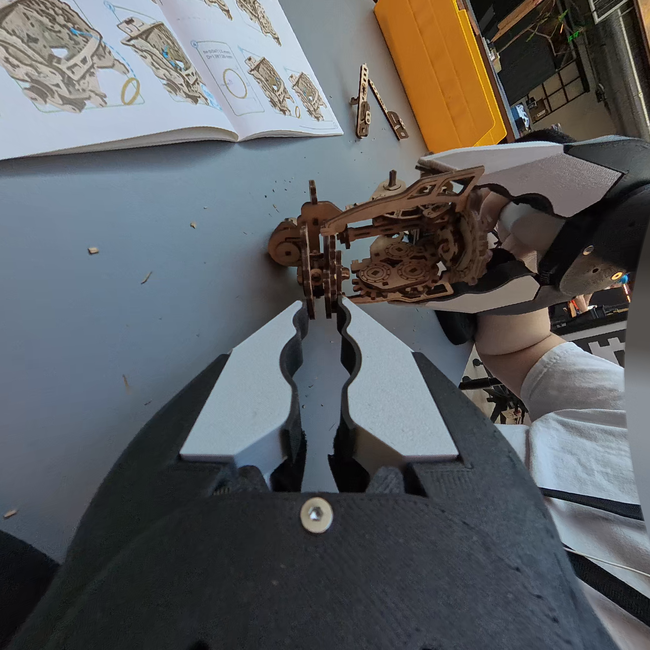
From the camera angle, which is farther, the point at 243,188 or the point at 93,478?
the point at 243,188

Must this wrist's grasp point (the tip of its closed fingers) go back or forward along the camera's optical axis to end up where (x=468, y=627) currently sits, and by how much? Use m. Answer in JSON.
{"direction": "back", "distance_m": 0.114}

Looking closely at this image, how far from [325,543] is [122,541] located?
0.124 feet

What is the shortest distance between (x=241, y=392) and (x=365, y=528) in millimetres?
48

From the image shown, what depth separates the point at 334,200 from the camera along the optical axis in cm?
24.6

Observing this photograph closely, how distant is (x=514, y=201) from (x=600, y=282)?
0.279ft

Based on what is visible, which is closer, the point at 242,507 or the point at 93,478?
the point at 242,507

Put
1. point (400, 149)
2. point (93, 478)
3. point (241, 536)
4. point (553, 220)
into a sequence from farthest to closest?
1. point (400, 149)
2. point (553, 220)
3. point (93, 478)
4. point (241, 536)

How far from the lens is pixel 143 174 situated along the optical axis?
13.3 centimetres

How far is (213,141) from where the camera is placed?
0.166m

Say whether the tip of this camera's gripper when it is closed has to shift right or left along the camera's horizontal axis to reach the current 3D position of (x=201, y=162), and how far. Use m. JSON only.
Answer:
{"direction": "left", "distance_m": 0.070}

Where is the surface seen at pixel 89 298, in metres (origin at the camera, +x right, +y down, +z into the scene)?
(-0.093, -0.010, 0.107)

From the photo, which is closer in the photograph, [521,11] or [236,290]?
[236,290]

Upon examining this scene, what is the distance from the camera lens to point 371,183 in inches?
12.04

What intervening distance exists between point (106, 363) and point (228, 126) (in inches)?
5.85

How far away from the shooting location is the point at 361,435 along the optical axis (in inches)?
2.72

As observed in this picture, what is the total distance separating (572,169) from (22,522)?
0.257 m

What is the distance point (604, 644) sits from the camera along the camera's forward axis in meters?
0.040

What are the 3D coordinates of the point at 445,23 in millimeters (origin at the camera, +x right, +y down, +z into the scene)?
(180, -451, 408)

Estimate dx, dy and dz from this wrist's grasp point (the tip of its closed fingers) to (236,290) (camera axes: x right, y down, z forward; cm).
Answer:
(-5.0, -0.5, 0.1)

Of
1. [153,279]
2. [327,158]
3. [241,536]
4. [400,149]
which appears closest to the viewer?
[241,536]

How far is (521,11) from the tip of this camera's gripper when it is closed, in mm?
7456

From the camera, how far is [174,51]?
0.482 ft

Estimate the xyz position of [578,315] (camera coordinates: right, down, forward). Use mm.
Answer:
(2327, -89, 2504)

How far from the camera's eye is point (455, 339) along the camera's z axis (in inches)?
14.08

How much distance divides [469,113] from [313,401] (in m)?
0.524

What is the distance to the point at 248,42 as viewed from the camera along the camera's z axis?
19.9 cm
